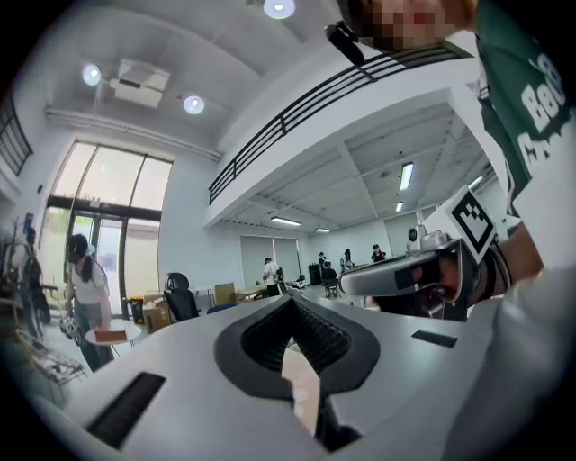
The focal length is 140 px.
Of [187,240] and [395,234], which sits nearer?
[187,240]

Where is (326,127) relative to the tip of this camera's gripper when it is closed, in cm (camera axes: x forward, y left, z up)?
(113.3, -39.5, 116.3)

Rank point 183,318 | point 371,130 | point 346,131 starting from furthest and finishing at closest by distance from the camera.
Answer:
point 371,130 → point 346,131 → point 183,318

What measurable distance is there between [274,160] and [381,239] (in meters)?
4.571

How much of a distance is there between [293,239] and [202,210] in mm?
3951

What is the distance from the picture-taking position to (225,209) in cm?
254.4

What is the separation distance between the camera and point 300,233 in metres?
6.224

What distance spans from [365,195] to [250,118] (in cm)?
337.6

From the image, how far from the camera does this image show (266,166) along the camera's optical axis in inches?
70.44

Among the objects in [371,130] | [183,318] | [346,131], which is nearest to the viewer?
[183,318]

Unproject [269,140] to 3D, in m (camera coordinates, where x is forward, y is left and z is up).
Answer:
(2.126, 0.342, 1.559)

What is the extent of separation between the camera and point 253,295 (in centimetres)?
338.2

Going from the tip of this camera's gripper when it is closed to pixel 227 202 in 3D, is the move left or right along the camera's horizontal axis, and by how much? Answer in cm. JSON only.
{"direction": "left", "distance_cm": 120.4}

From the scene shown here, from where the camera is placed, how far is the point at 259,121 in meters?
2.515

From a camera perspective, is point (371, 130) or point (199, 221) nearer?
point (371, 130)

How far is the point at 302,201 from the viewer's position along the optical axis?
3.021 m

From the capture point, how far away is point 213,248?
3.459m

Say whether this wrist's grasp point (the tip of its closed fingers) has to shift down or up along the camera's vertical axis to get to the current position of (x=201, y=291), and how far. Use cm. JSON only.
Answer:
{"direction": "down", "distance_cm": 138.9}

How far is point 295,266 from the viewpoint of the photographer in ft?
19.083

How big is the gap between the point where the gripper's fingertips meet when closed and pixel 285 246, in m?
5.633

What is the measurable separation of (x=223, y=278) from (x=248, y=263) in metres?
0.965

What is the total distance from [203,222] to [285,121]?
3138mm

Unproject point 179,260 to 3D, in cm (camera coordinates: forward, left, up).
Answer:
(271.7, 264.3, -75.4)

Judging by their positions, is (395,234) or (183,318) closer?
(183,318)

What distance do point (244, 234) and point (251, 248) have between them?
1.694 feet

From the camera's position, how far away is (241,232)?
4272mm

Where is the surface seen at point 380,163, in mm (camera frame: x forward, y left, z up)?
(2094, -1688, 1227)
